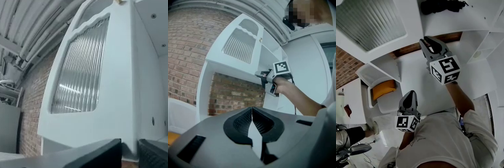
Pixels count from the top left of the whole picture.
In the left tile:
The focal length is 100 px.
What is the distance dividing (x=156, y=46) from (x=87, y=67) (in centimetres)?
26.9

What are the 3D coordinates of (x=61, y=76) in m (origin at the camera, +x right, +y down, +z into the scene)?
(-0.064, -0.022, 0.315)

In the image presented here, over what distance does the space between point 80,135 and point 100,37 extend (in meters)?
0.211

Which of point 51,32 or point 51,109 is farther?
point 51,32

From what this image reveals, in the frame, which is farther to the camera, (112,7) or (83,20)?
(83,20)

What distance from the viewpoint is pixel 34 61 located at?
264.3 centimetres

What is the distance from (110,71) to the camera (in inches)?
6.06

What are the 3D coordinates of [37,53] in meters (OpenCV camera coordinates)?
(-0.907, -0.555, 2.085)

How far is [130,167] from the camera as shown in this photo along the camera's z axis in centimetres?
33.2

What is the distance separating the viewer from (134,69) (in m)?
0.130

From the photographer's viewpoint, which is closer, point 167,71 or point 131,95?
point 131,95

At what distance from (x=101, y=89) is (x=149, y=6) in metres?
0.246

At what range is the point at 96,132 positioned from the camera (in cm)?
14.0

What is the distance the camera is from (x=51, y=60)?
169.2 cm

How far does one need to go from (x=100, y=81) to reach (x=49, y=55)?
1970mm

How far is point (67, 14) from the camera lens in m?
1.258

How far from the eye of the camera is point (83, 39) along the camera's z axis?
1.004 ft
